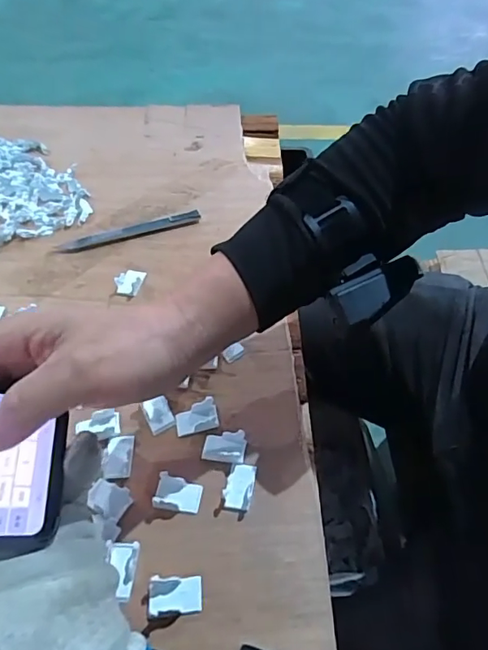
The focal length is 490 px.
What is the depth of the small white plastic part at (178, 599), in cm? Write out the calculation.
Edge pixels: (147, 596), (202, 596)
Physical size ≈ 3.2 cm
Size in pixels = 202 − 147 = 55 px
Depth = focal length × physical size ÷ size in pixels = 490 × 3.2 ÷ 55 = 28.5 cm
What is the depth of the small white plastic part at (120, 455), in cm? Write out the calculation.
Edge pixels: (121, 435), (115, 481)
Physical size ≈ 3.3 cm
Size in pixels = √((121 − 115)² + (481 − 435)²) = 46 px
Depth = focal length × physical size ÷ size in pixels = 490 × 3.3 ÷ 46 = 35.2 cm
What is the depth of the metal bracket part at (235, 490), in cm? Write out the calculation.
Edge pixels: (244, 463), (233, 512)
Physical size ≈ 3.4 cm
Size in pixels = √((244 − 233)² + (512 − 463)²) = 50 px
Depth = focal length × physical size ÷ size in pixels = 490 × 3.4 ÷ 50 = 33.3 cm
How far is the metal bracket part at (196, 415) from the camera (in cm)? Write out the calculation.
Edge pixels: (175, 421), (217, 412)
Physical size ≈ 3.3 cm
Size in pixels = √((217 − 175)² + (421 − 412)²) = 43 px
Depth = focal length × physical size ÷ size in pixels = 490 × 3.3 ÷ 43 = 37.6 cm
